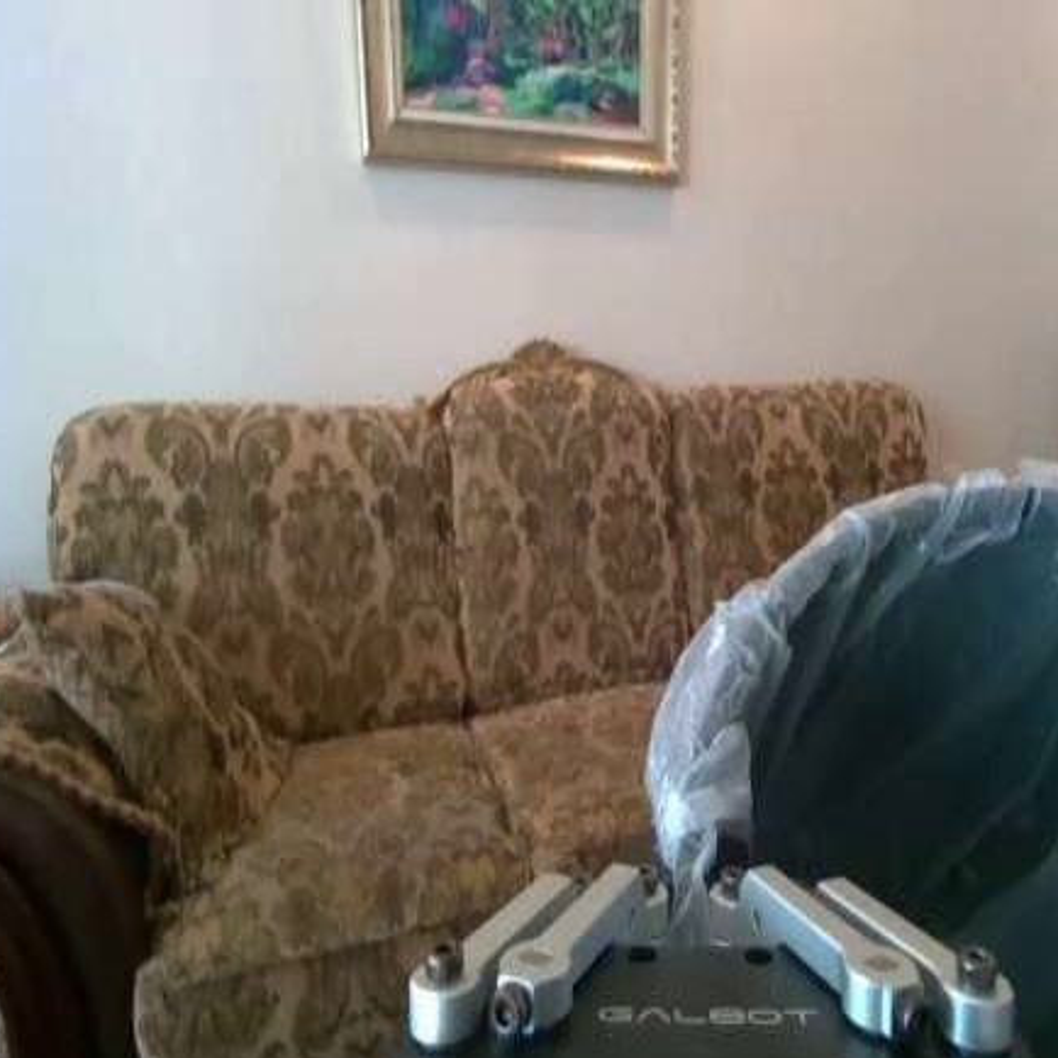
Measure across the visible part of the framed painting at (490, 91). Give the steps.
Actual size ≈ 78.8 cm
Edges: (364, 91), (678, 91)
Size in the image = 678 − 364 = 314 px
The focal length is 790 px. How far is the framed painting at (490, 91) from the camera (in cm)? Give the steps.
Depth = focal length × actual size / size in the image = 790 × 78.8 / 314 = 198.3 cm
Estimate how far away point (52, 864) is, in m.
0.996
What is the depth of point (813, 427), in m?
2.016
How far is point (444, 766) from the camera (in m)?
1.469
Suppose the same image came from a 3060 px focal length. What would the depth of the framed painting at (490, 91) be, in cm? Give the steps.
Depth = focal length × actual size / size in the image = 3060 × 78.8 / 314 = 767.9 cm
